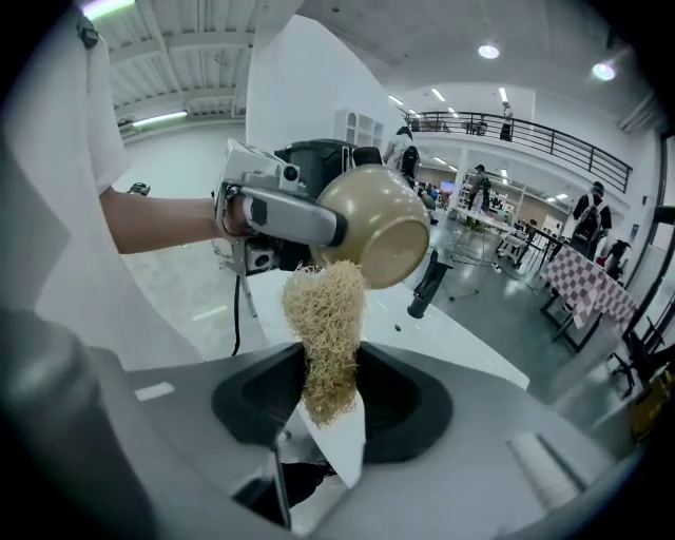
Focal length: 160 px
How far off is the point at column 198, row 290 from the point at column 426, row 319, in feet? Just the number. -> 6.3
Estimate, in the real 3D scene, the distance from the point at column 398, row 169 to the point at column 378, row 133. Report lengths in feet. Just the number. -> 4.5
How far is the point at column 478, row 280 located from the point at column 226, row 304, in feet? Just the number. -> 8.6
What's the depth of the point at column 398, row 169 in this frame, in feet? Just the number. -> 6.8
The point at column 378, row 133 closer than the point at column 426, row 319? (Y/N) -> N
